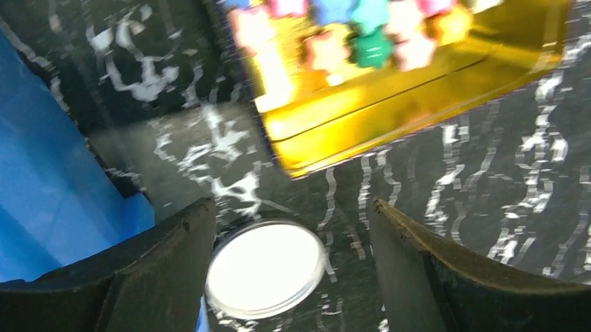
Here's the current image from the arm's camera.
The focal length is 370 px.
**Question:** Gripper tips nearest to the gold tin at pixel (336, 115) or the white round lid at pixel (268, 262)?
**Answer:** Nearer: the gold tin

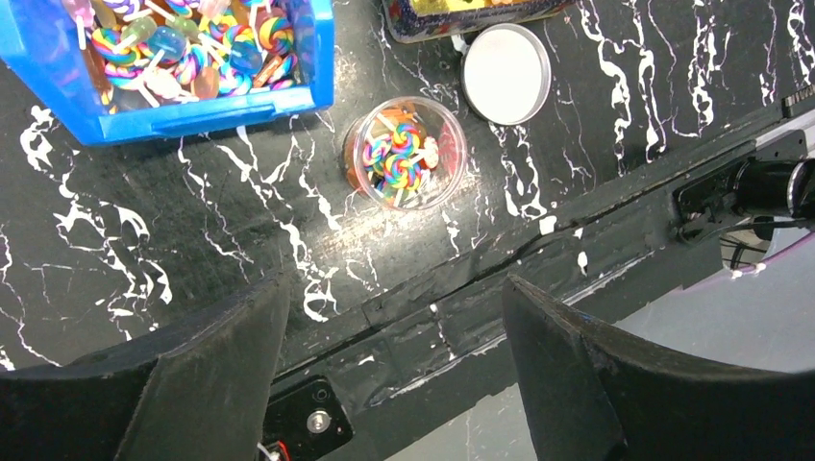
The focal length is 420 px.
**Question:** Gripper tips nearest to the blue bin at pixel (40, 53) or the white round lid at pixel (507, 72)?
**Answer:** Nearer: the blue bin

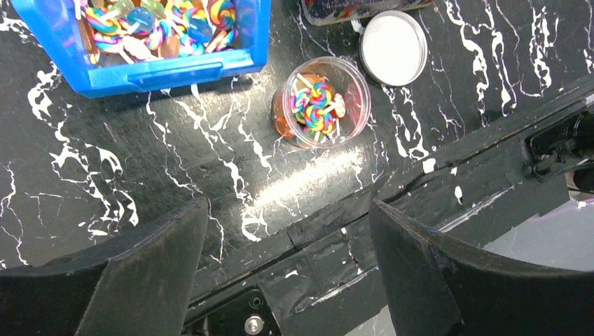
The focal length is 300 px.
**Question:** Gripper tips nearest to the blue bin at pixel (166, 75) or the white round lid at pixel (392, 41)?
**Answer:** Nearer: the blue bin

